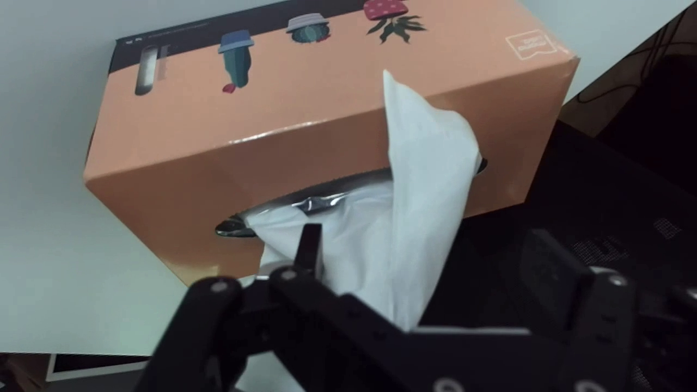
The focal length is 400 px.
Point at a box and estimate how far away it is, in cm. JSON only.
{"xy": [240, 120], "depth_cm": 18.7}
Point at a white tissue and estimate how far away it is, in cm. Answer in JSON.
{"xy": [412, 213], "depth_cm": 16.0}
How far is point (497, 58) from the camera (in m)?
0.195
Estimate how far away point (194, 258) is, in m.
0.236
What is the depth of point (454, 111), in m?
0.194
